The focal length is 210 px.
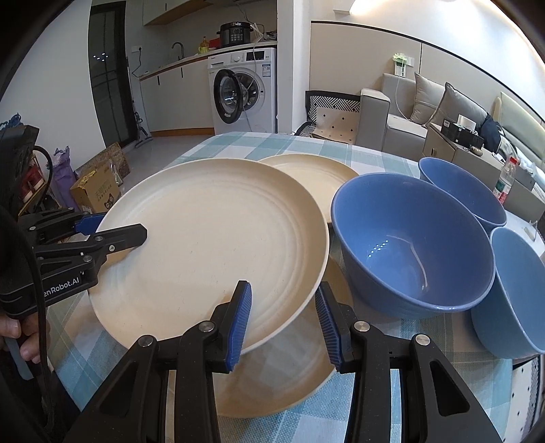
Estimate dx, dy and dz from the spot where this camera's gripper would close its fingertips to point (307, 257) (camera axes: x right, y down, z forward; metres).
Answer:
(0.016, -0.022, 0.010)

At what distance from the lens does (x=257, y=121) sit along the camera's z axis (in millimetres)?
1525

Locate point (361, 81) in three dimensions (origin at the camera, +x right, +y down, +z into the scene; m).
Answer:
(0.726, -1.403, 1.419)

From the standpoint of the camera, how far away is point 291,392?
11.4 cm

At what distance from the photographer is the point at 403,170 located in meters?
0.39

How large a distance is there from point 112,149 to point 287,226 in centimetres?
183.1

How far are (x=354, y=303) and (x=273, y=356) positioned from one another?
0.302ft

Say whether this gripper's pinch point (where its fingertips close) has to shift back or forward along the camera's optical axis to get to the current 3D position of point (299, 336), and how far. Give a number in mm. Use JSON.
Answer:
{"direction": "forward", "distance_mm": 23}

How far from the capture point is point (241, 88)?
3.781ft

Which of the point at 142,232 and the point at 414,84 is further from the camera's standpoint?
the point at 414,84

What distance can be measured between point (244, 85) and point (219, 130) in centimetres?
50.2

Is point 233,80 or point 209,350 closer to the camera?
point 209,350

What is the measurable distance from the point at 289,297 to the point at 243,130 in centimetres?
178.4

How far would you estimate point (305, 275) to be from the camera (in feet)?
0.43

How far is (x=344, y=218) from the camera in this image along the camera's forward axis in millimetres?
173

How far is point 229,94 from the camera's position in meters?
1.38

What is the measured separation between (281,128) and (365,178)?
1596 mm

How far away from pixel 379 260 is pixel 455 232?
96 millimetres

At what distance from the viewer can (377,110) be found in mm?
993

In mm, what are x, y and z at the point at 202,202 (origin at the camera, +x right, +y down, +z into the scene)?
(-73, -30, 181)

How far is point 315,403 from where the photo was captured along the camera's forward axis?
12.1 centimetres

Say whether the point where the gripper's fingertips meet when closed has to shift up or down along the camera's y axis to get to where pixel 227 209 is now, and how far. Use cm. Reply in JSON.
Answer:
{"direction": "up", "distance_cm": 5.9}

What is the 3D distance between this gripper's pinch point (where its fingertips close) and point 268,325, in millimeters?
25

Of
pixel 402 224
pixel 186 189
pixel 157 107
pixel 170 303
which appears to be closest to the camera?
pixel 170 303

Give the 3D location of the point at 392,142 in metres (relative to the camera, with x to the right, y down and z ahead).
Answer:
(0.702, -0.587, 1.091)

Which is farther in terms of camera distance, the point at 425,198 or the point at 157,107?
the point at 157,107

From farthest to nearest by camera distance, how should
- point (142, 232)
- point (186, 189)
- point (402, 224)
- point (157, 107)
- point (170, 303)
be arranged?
point (157, 107)
point (402, 224)
point (186, 189)
point (142, 232)
point (170, 303)
